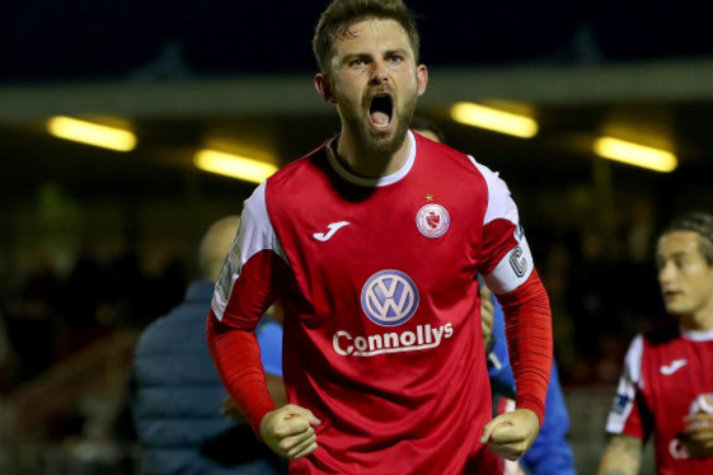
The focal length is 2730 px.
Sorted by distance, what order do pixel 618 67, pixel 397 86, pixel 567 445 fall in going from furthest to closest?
1. pixel 618 67
2. pixel 567 445
3. pixel 397 86

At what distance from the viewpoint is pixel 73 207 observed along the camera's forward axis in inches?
1705

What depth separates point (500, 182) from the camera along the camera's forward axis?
263 inches

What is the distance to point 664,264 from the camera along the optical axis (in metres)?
10.2

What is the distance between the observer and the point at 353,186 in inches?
257

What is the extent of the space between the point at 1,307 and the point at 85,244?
9.87 metres

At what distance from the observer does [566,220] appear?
40235 mm

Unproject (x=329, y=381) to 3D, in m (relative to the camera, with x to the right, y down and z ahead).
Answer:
(-0.06, 0.34, 6.48)

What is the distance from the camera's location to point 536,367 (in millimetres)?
6573

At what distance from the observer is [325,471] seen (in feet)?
21.2

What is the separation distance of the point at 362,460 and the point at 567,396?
1913cm

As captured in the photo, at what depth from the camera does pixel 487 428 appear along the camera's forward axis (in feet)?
19.8

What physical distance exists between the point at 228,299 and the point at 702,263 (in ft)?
12.2

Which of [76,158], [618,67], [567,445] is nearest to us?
[567,445]

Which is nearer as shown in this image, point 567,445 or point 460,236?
point 460,236

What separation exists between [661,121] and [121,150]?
24.0 ft

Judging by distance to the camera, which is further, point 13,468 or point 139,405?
point 13,468

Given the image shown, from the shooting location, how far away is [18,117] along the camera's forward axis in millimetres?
26997

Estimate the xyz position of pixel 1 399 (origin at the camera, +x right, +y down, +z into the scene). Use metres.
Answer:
(-3.87, 1.77, 29.75)

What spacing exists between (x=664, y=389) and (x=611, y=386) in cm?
1661

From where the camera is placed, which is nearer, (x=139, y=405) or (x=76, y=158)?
(x=139, y=405)

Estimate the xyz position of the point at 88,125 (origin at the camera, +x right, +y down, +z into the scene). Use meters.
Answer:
(-2.81, -1.18, 28.57)

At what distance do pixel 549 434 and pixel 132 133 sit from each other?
2187 centimetres
